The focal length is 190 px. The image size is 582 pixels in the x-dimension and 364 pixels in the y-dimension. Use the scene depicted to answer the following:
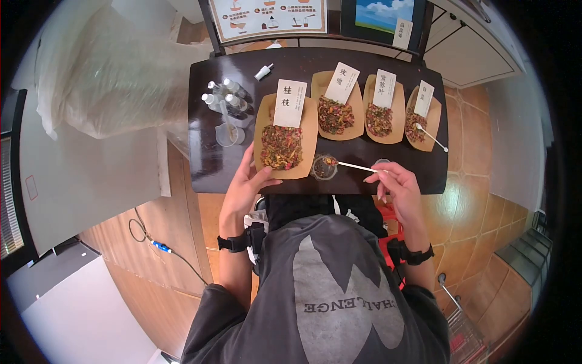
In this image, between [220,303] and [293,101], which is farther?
[293,101]

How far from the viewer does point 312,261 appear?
29.8 centimetres

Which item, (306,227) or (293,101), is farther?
(306,227)

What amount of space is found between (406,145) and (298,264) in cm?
39.7

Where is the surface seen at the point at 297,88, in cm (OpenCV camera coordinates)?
(4.1, -19.0, 31.3)

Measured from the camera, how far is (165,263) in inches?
53.21

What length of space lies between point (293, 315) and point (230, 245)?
200 millimetres

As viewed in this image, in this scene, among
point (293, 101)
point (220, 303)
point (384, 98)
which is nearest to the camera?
point (220, 303)

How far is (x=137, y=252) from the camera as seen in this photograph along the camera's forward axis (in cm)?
139.5

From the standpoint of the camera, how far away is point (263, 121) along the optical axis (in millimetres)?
352

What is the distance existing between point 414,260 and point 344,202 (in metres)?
0.251

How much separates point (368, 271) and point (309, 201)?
0.245 m

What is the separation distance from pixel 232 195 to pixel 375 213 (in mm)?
413

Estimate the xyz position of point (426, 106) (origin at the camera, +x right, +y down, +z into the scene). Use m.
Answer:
(0.409, -0.225, 0.342)

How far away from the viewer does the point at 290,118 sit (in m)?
0.355

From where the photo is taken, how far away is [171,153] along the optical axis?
43.02 inches

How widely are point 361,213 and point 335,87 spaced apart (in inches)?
13.20

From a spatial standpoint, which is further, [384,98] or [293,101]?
[384,98]

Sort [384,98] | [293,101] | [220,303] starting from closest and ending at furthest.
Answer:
[220,303] < [293,101] < [384,98]

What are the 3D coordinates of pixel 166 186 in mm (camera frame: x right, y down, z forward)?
(-783, -15, 1165)

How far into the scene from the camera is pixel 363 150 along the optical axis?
19.49 inches

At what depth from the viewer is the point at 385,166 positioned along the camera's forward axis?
0.959 ft

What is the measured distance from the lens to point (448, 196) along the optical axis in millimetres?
885
